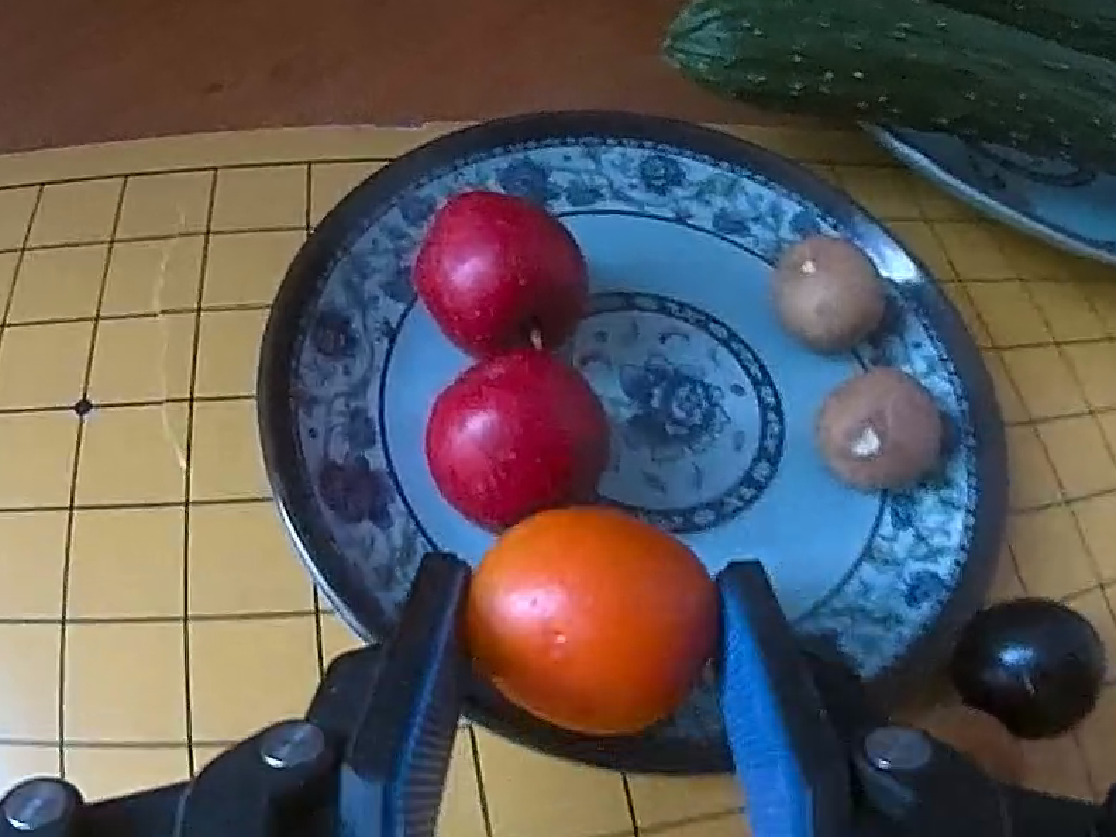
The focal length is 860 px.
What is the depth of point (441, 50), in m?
0.244
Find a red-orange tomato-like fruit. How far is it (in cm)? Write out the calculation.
Pixel: (592, 615)
Opposite edges: (480, 564), (698, 673)
Span in the image = √((698 − 480)² + (673 − 564)²) = 244 px
Actual span ≈ 3.2 cm
Depth = focal length × actual span ÷ span in the image = 860 × 3.2 ÷ 244 = 11.3 cm
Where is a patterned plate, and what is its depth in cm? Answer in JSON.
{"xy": [678, 214], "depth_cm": 20.3}
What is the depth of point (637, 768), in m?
0.117
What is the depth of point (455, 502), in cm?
13.6
